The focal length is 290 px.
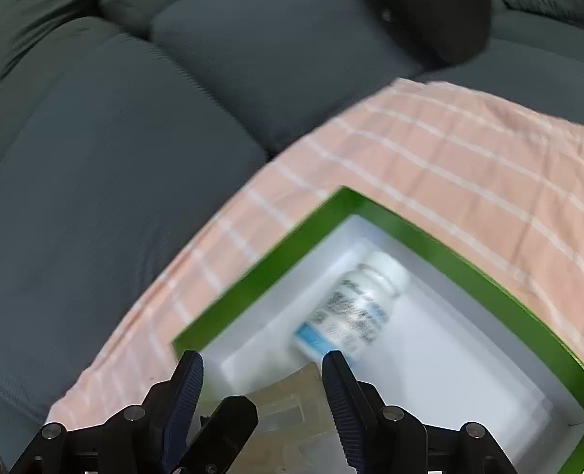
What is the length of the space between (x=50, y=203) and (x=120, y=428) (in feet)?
1.136

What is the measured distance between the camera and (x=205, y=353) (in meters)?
0.238

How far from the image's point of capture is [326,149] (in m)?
0.379

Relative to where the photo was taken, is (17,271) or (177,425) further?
(17,271)

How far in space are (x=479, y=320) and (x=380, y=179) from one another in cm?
18.9

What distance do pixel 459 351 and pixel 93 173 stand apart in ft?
1.355

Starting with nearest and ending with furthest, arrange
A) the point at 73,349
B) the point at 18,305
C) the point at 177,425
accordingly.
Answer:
1. the point at 177,425
2. the point at 18,305
3. the point at 73,349

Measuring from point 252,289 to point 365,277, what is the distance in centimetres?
9.1

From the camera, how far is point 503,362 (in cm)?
15.5

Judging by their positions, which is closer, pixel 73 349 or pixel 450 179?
pixel 450 179

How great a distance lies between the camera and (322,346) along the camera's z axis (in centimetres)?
18.2

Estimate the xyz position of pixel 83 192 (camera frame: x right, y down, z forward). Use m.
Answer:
(-0.249, -0.065, 0.289)

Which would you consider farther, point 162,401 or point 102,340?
point 102,340

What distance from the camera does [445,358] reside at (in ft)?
0.589

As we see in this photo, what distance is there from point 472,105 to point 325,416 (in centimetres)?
38.8

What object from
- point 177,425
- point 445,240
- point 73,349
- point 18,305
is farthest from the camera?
point 73,349

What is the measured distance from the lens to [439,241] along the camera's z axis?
167 mm

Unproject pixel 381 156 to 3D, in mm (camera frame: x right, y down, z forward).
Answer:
(106, -96, 327)

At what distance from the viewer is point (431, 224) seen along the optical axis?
0.257 meters

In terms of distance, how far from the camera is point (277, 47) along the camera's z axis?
1.197 ft

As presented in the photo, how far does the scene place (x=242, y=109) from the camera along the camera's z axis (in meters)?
0.393

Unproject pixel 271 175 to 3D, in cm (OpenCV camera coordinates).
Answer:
(-2.7, -8.2, 38.7)

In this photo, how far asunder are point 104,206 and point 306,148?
10.71 inches
